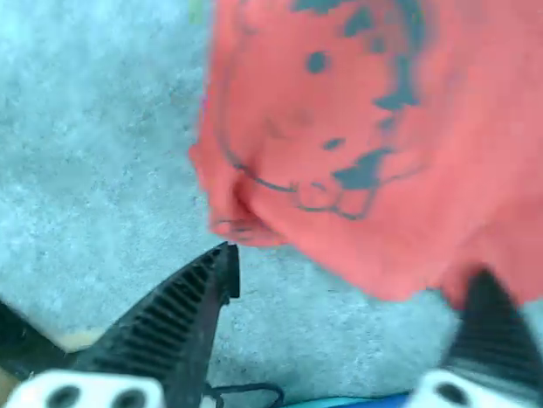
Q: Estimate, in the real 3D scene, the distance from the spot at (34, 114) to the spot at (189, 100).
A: 8.5 centimeters or so.
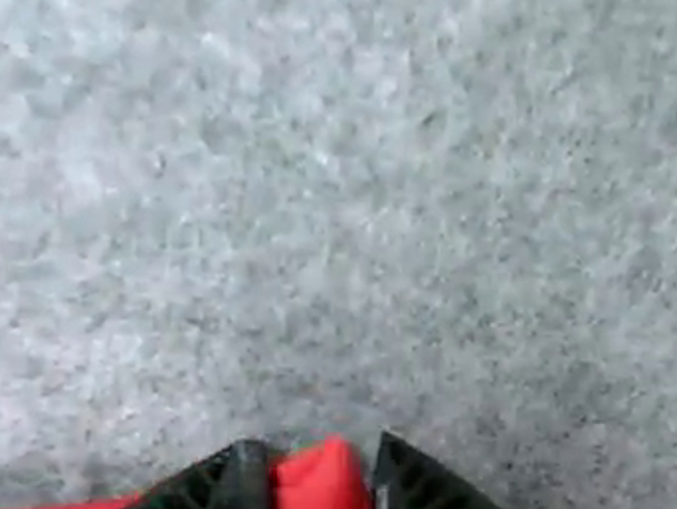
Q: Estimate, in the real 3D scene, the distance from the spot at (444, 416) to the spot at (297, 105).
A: 5.2 centimeters or so.
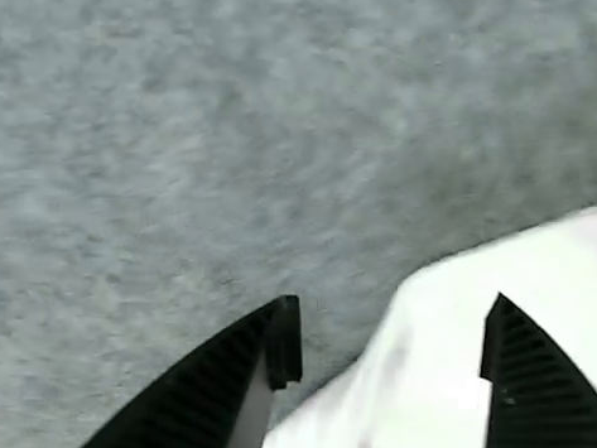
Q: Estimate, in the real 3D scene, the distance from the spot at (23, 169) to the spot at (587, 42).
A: 15.2 centimeters or so.
